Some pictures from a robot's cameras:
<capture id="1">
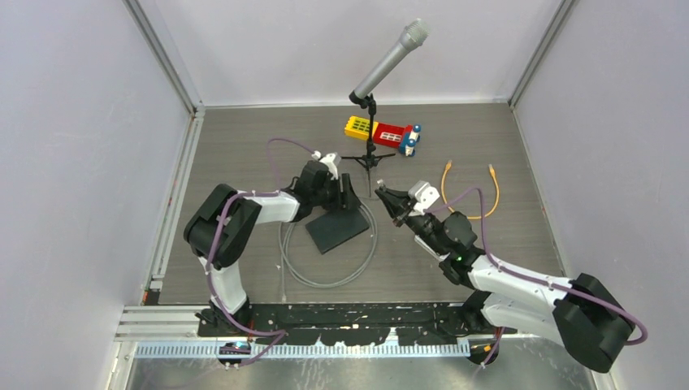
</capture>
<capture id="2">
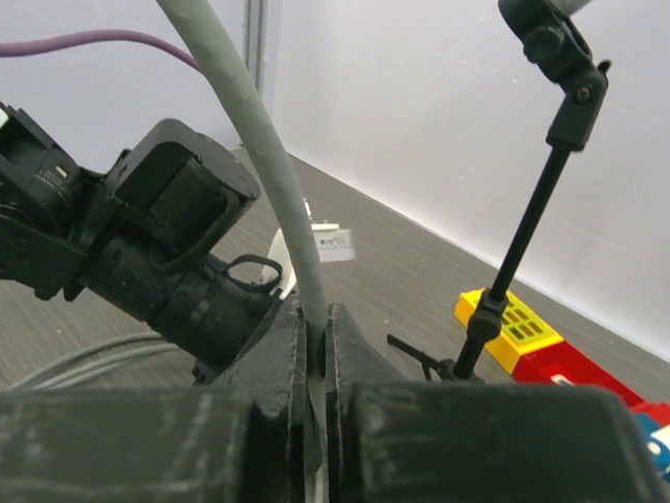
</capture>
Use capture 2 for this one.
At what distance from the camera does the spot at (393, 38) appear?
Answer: 666 mm.
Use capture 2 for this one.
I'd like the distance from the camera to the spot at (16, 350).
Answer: 405 mm.
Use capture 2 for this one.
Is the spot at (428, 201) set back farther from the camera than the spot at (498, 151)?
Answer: Yes.
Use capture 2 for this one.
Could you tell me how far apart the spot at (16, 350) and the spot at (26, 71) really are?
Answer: 409 mm.
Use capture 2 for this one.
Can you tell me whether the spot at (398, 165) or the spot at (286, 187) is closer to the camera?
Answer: The spot at (286, 187).
